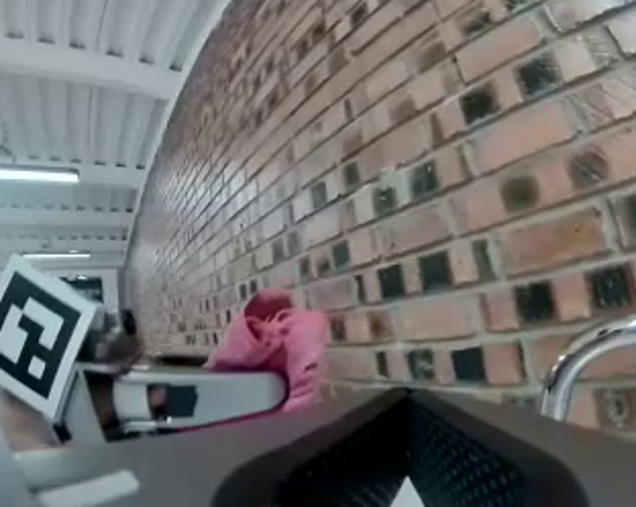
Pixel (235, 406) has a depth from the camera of 0.19 m.
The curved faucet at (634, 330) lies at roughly 0.13 m from the camera.
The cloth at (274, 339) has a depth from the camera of 0.20 m.
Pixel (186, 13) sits 1.71 m from the camera.
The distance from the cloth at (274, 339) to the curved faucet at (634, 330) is 0.24 m.
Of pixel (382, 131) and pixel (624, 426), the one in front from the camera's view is pixel (624, 426).
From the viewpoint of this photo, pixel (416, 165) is 0.39 m away.
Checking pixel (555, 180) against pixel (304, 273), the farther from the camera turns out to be pixel (304, 273).
